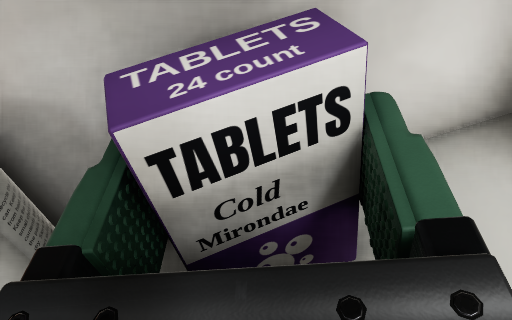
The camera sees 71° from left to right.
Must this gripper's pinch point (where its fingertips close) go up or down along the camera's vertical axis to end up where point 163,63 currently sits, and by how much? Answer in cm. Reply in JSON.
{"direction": "up", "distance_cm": 2.1}

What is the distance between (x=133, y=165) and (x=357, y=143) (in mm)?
64

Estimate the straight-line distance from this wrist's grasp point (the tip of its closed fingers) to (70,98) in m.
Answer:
0.074

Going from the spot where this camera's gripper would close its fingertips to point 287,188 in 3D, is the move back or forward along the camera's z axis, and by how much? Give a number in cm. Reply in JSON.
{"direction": "back", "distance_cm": 2.2}

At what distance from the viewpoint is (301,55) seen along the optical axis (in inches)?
3.42

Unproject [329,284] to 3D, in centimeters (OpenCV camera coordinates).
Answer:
(1.3, 2.2, 6.3)

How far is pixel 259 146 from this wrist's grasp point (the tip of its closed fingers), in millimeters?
36

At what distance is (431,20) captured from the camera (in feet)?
0.511

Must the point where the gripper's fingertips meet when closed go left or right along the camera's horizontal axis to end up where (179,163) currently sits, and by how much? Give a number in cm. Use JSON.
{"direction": "left", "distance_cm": 1.9}

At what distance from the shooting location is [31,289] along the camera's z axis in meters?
0.072

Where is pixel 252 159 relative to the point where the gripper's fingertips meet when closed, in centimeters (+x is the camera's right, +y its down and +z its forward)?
(-0.1, 0.4, -3.4)

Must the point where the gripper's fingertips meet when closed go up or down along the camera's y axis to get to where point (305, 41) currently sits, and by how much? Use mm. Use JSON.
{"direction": "up", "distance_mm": 26}

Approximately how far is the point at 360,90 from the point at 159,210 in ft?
0.205

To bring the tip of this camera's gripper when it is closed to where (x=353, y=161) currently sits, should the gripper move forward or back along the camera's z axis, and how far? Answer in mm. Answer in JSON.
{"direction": "back", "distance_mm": 18}

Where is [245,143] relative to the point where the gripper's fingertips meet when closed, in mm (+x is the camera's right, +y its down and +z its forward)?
(-3, 0, -38)

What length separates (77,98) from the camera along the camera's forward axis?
138mm

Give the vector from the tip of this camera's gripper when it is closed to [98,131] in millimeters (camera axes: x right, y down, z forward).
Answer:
(-66, -8, 18)

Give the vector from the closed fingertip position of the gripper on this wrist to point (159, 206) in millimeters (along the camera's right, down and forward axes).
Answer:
(-26, 17, -36)

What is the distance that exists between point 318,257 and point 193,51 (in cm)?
9.1

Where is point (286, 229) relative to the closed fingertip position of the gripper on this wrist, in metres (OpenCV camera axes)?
(0.010, 0.028, -0.009)
